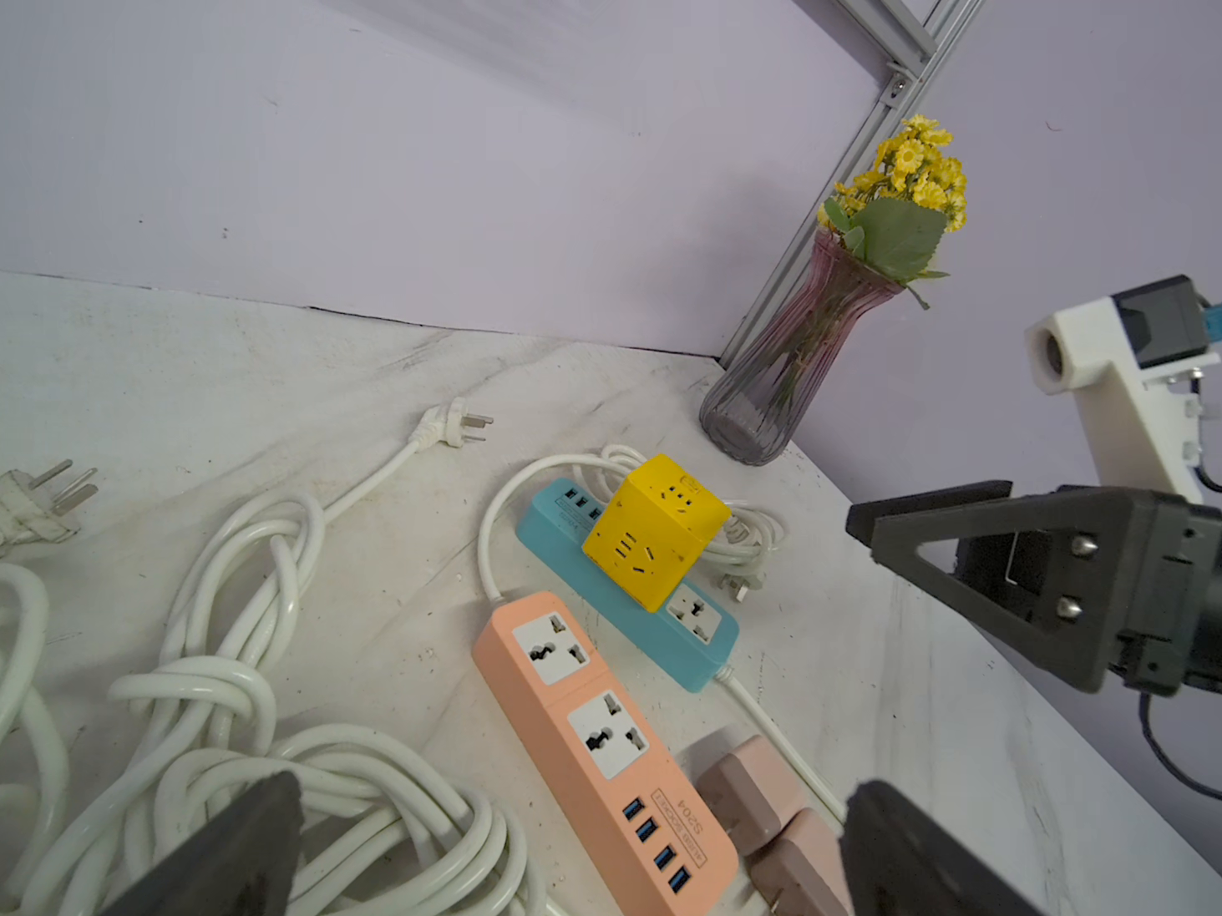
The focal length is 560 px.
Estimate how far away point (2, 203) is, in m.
0.33
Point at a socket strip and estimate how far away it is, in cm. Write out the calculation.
Pixel: (662, 853)
Edges: (552, 792), (653, 732)
Size in the image = sqrt((653 - 552)^2 + (792 - 732)^2) = 117 px
Real size ≈ 5.7 cm
Distance = focal length * real size / size in the image = 560 * 5.7 / 117 = 27.3 cm
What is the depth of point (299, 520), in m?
0.29
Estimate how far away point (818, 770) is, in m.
0.36
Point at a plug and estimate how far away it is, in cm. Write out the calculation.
Pixel: (27, 509)
Edges: (0, 476), (18, 544)
Size in the image = sqrt((18 - 0)^2 + (544 - 476)^2) = 70 px
Real size ≈ 2.7 cm
Distance = focal length * real size / size in the image = 560 * 2.7 / 70 = 21.6 cm
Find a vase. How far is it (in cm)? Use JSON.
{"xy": [752, 412], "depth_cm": 60.8}
